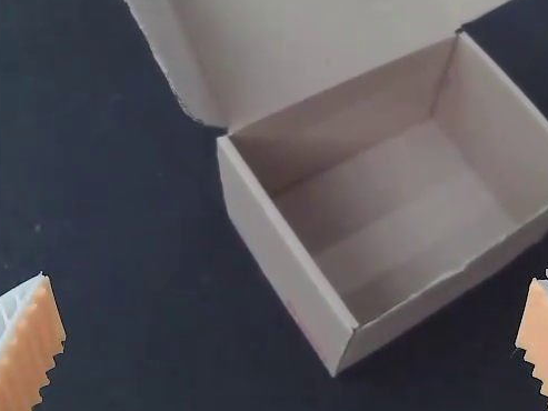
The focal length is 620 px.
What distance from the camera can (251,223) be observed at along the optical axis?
13.78 inches

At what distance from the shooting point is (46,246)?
38.7 cm

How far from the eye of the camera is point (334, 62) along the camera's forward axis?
343mm

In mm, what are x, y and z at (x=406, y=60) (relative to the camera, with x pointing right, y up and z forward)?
(81, 89, 360)

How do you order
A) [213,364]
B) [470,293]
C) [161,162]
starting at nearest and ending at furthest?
1. [213,364]
2. [470,293]
3. [161,162]

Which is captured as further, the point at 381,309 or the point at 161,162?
the point at 161,162

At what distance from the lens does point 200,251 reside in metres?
0.388

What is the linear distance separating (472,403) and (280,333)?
12.7 cm

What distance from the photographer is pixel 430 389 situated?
34.5 centimetres

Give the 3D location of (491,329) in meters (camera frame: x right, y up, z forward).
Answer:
(0.138, -0.080, 0.363)

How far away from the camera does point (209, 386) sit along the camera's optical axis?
345 millimetres

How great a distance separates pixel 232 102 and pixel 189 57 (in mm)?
41

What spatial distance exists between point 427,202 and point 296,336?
5.10 inches

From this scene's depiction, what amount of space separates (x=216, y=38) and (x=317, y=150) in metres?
0.107

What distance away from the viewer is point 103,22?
493 millimetres

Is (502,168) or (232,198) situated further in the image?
(502,168)

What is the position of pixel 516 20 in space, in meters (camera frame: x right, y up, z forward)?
(0.223, 0.171, 0.507)

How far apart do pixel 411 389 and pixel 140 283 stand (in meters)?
0.180

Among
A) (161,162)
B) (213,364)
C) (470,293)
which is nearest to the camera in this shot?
(213,364)

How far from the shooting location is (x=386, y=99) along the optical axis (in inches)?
15.23

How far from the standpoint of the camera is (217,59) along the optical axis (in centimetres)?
32.2

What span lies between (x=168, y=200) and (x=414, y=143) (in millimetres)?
178

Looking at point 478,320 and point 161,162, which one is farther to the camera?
point 161,162
